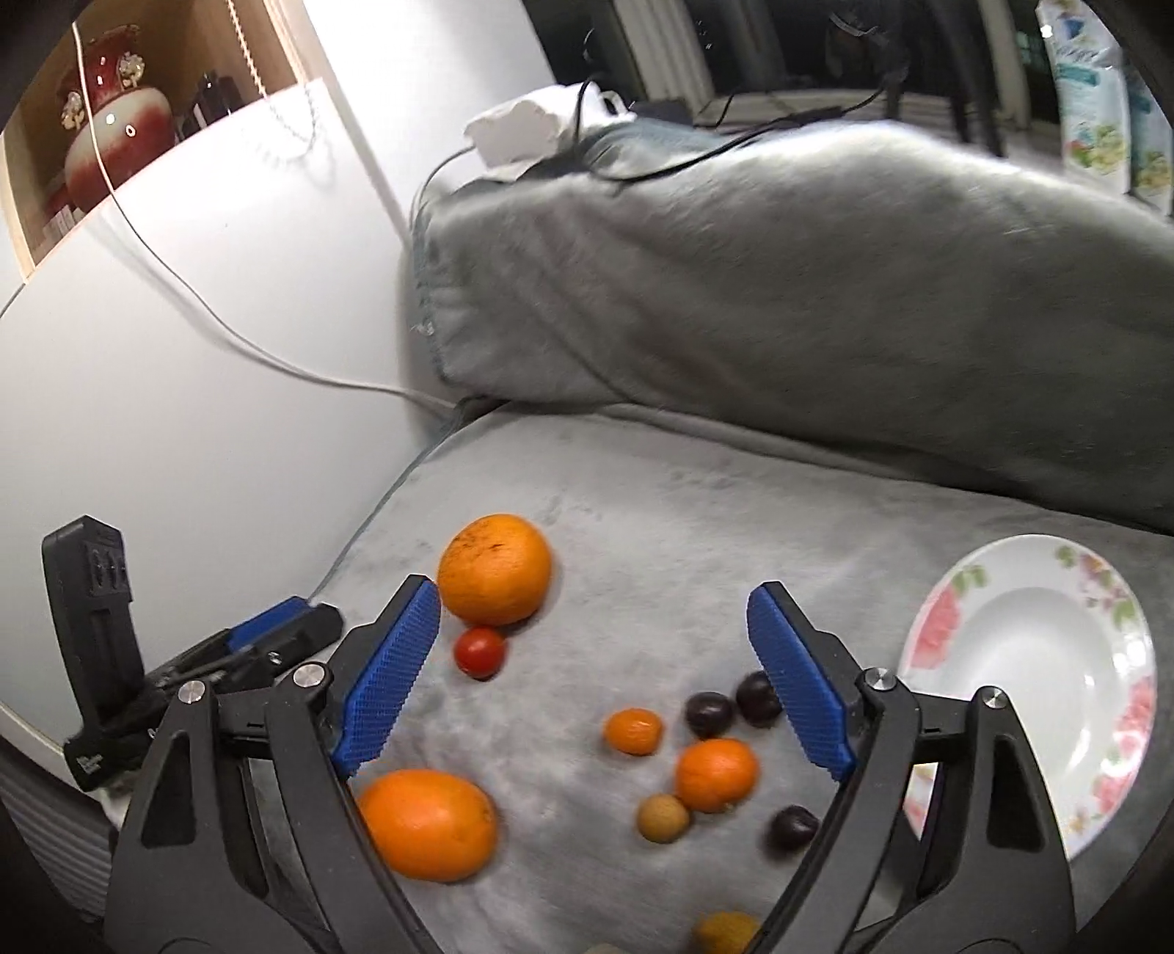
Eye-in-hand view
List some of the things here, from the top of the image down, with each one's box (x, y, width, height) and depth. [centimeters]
- orange fruit: [437, 514, 116, 112]; 24.5 cm
- red cherry tomato: [453, 627, 53, 53]; 24.1 cm
- dark purple grape: [735, 671, 48, 57]; 17.8 cm
- dark purple grape: [684, 691, 50, 49]; 18.1 cm
- orange fruit: [603, 708, 60, 48]; 18.7 cm
- orange fruit: [675, 738, 84, 75]; 14.9 cm
- yellow fruit: [636, 794, 55, 50]; 14.8 cm

